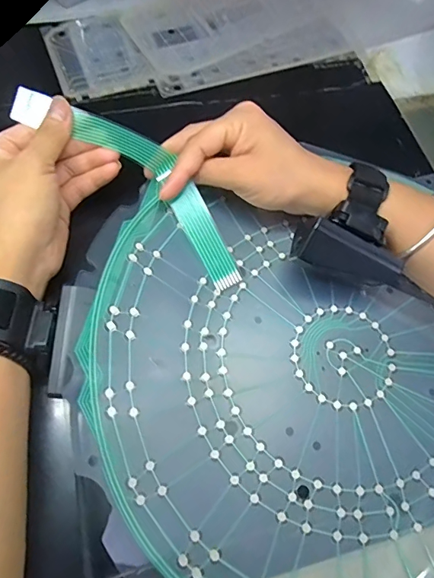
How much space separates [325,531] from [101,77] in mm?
404

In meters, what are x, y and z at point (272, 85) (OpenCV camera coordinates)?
(0.053, -0.194, 0.407)

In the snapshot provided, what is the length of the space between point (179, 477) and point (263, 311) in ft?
0.408

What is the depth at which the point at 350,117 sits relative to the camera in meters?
0.398

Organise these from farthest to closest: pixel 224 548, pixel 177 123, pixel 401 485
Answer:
1. pixel 177 123
2. pixel 401 485
3. pixel 224 548

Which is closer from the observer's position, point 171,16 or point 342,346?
point 342,346

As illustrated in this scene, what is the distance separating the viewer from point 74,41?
1.319 feet

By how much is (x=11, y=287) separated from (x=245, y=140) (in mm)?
177

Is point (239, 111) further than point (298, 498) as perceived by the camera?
Yes

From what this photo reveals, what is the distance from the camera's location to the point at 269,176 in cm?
29.4

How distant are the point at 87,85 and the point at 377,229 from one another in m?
0.285

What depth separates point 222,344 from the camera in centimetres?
29.5

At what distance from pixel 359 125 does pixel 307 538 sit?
0.338 meters

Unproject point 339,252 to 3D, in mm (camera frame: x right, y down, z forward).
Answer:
(79, -24, 278)

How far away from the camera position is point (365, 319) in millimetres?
315

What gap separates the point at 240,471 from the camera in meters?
0.266

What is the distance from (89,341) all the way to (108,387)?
1.18 inches

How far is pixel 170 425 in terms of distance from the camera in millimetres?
263

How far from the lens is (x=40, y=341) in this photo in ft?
0.831

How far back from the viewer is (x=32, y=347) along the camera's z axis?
9.91 inches

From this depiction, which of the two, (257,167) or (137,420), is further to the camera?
(257,167)

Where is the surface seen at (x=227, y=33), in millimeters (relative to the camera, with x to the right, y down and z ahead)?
(10, -256, 427)

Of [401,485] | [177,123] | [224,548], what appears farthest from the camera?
[177,123]
